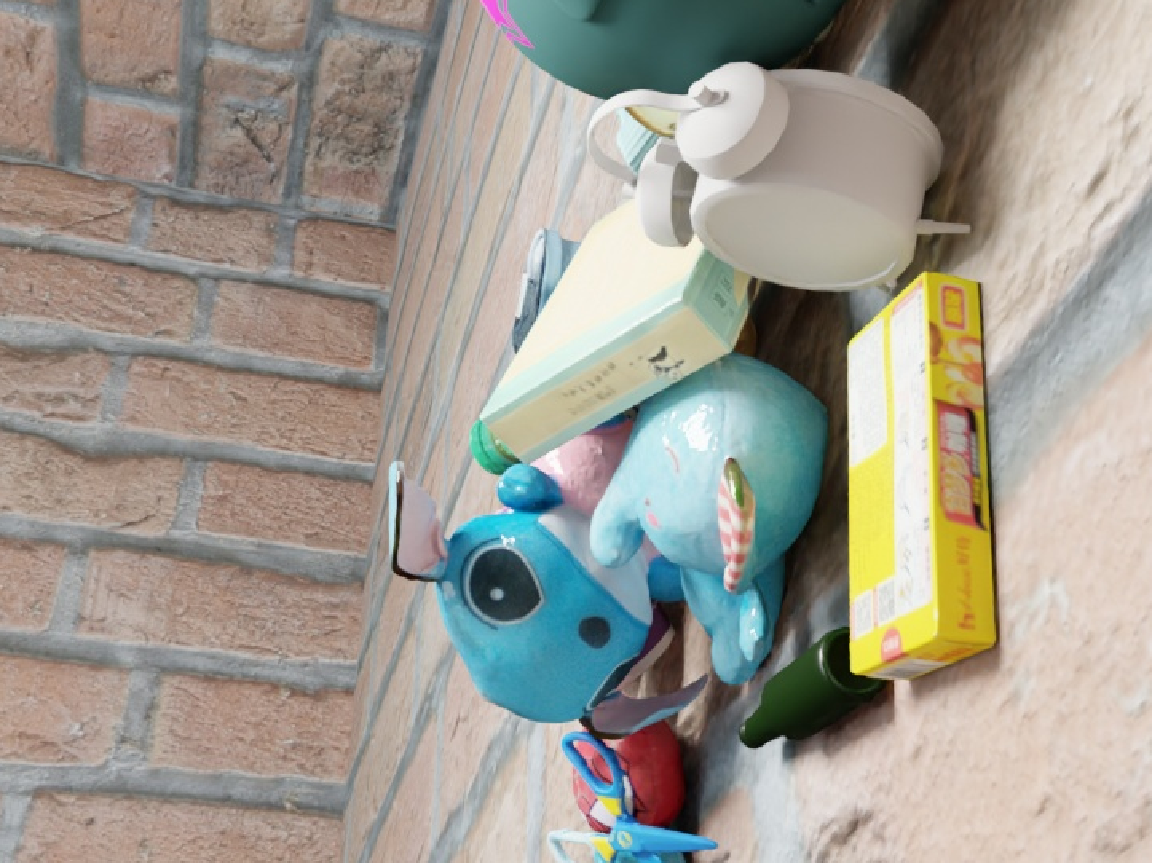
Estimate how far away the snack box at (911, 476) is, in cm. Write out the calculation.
Opposite edges: (922, 273), (927, 673)
Actual size: about 16.2 cm
Size in pixels = sqrt((927 - 922)^2 + (673 - 273)^2) = 400 px
Focal length: about 1460 px
Depth = focal length * actual size / size in pixels = 1460 * 16.2 / 400 = 59.1 cm
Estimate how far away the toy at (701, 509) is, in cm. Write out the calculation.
Opposite edges: (804, 386), (716, 675)
Actual size: about 15.3 cm
Size in pixels = sqrt((804 - 716)^2 + (675 - 386)^2) = 302 px
Depth = focal length * actual size / size in pixels = 1460 * 15.3 / 302 = 74.0 cm
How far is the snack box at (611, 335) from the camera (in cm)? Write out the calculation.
Opposite edges: (635, 202), (475, 458)
Actual size: about 15.7 cm
Size in pixels = sqrt((635 - 475)^2 + (458 - 202)^2) = 302 px
Depth = focal length * actual size / size in pixels = 1460 * 15.7 / 302 = 75.9 cm
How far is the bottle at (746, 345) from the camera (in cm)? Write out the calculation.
Opposite edges: (470, 453), (757, 345)
Actual size: about 18.7 cm
Size in pixels = sqrt((757 - 470)^2 + (453 - 345)^2) = 307 px
Depth = focal length * actual size / size in pixels = 1460 * 18.7 / 307 = 88.9 cm
